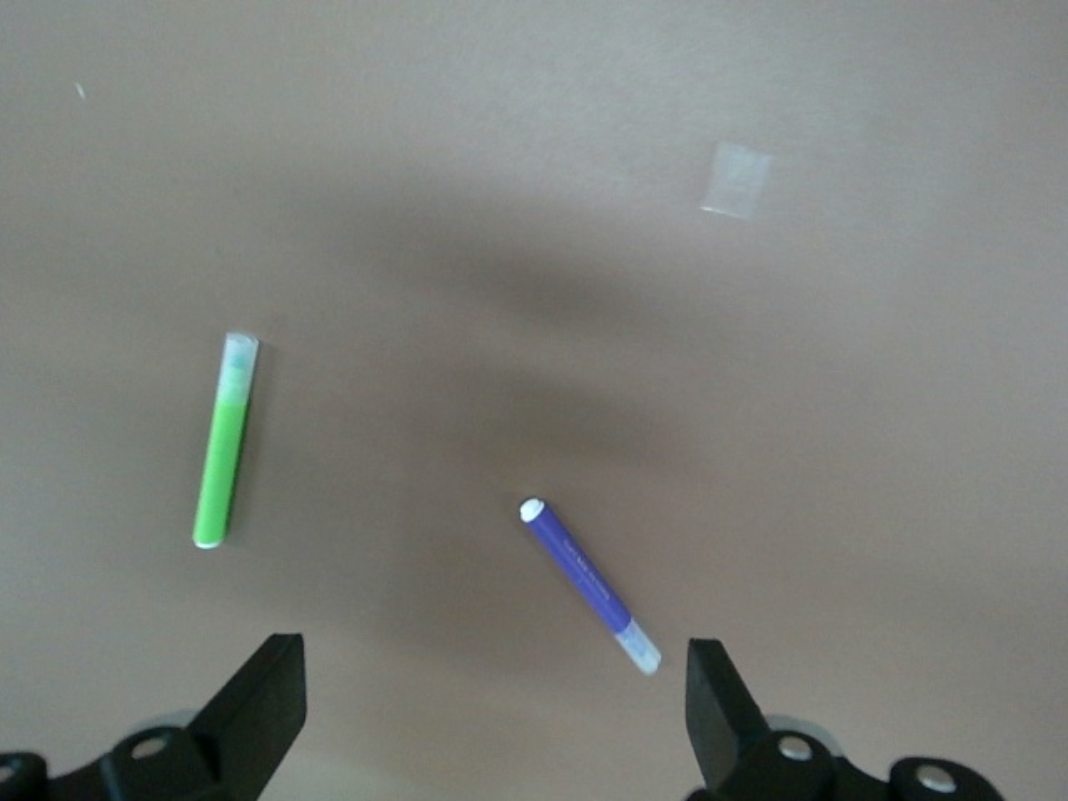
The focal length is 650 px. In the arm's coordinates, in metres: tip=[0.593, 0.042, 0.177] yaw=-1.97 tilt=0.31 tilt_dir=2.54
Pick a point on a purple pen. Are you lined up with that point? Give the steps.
Purple pen: pixel (536, 513)
Where the gripper would land: (541, 388)
Offset right in the image ≈ -0.003 m
Offset up in the image ≈ -0.070 m
Image right, in the arm's axes = (cos(yaw), sin(yaw)) = (cos(-1.97), sin(-1.97)) = (-0.389, -0.921)
Image up, in the arm's axes = (-sin(yaw), cos(yaw)) = (0.921, -0.389)
Move = offset right · image right + offset up · image up = -0.003 · (-0.389, -0.921) + (-0.070) · (0.921, -0.389) = (-0.063, 0.030) m
Target = tip + move = (0.593, 0.042) + (-0.063, 0.030) = (0.530, 0.072) m
Distance to move = √((-0.063)² + 0.030²) = 0.070 m
Lined up (within 0.02 m)? 0.070 ≥ 0.02, so no
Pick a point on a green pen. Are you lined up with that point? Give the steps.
Green pen: pixel (239, 351)
Where the gripper would land: (541, 388)
Offset right in the image ≈ -0.157 m
Offset up in the image ≈ 0.022 m
Image right, in the arm's axes = (cos(yaw), sin(yaw)) = (cos(-1.97), sin(-1.97)) = (-0.389, -0.921)
Image up, in the arm's axes = (-sin(yaw), cos(yaw)) = (0.921, -0.389)
Move = offset right · image right + offset up · image up = -0.157 · (-0.389, -0.921) + 0.022 · (0.921, -0.389) = (0.081, 0.136) m
Target = tip + move = (0.593, 0.042) + (0.081, 0.136) = (0.674, 0.178) m
Distance to move = √(0.081² + 0.136²) = 0.158 m
Lined up (within 0.02 m)? 0.158 ≥ 0.02, so no
